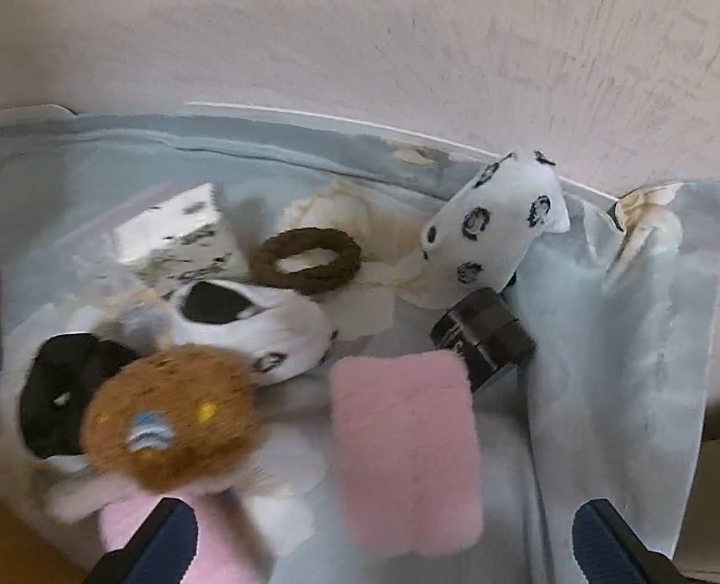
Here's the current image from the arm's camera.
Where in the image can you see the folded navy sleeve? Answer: I can't find the folded navy sleeve in this picture.
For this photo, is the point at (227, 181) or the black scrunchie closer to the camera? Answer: The black scrunchie.
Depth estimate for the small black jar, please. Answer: 0.132 metres.
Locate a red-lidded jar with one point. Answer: No red-lidded jar in view, so I can't say.
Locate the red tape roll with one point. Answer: I can't answer that: there isn't a red tape roll in the photo.
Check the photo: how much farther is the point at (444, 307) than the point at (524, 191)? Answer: 0.041 metres.
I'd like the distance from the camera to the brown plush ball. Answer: 0.103 metres.
